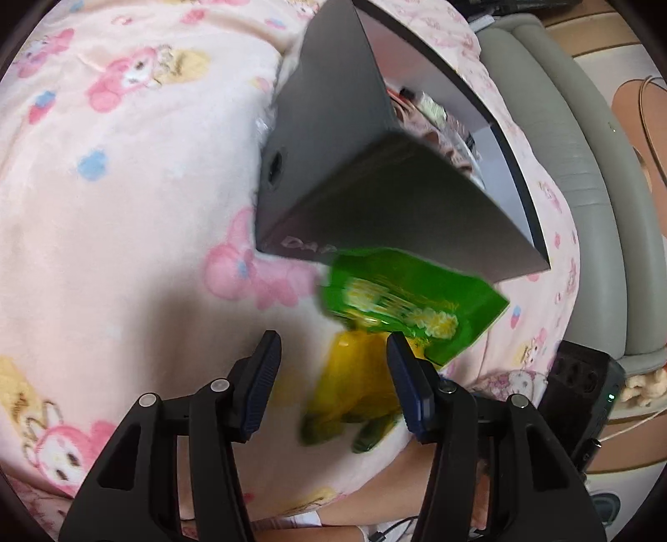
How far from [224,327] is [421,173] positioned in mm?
109

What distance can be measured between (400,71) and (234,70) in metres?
0.186

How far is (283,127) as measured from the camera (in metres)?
0.125

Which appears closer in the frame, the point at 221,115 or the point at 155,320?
the point at 155,320

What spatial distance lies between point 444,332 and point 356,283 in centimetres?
6.6

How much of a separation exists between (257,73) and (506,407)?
0.259 meters

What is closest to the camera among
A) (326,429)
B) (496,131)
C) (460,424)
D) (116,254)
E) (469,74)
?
(460,424)

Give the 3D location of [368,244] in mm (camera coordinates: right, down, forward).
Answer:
(19, -14, 126)

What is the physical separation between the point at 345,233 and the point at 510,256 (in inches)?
4.70

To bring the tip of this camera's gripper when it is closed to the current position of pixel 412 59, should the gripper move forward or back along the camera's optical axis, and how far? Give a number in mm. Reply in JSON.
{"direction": "forward", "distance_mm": 68}

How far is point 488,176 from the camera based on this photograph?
0.297 meters

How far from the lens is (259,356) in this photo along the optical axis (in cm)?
9.1

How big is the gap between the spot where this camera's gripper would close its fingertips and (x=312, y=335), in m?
0.019

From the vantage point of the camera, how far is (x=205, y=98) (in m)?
0.129

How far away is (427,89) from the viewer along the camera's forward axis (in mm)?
241

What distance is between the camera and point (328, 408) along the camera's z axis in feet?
0.429

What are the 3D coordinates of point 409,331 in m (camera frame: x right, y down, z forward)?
(0.047, 0.036, 0.146)

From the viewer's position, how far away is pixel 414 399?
0.072m

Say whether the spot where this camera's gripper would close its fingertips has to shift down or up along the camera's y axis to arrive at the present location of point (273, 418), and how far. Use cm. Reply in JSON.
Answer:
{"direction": "down", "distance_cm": 4.4}

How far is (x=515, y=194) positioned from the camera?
0.264 metres

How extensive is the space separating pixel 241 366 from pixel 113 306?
6.7cm

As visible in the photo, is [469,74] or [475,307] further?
[469,74]

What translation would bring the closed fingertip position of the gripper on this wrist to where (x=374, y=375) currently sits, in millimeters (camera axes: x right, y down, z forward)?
(24, 21, -1)

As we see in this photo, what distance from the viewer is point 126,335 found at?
8.3 cm

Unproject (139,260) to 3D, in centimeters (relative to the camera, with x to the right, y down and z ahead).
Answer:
(-8.9, -0.5, 9.5)

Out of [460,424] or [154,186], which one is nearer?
[460,424]

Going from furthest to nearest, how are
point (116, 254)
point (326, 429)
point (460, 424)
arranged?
point (326, 429) > point (116, 254) > point (460, 424)
